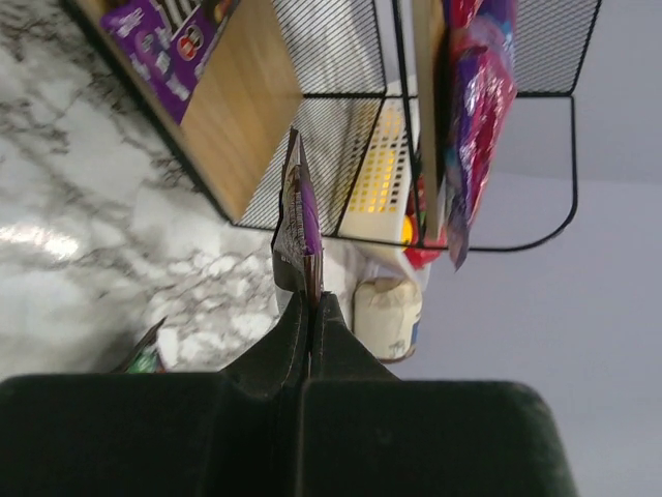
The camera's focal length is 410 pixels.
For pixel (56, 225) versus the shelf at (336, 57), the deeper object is the shelf at (336, 57).
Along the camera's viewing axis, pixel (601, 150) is sixty-nine centimetres out.
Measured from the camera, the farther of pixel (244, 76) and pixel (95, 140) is pixel (244, 76).
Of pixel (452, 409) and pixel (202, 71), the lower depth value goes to pixel (452, 409).
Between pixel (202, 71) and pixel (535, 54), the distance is twenty-three centimetres.
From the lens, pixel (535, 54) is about twenty-nine centimetres away.
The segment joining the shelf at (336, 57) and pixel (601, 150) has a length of fifty centimetres.
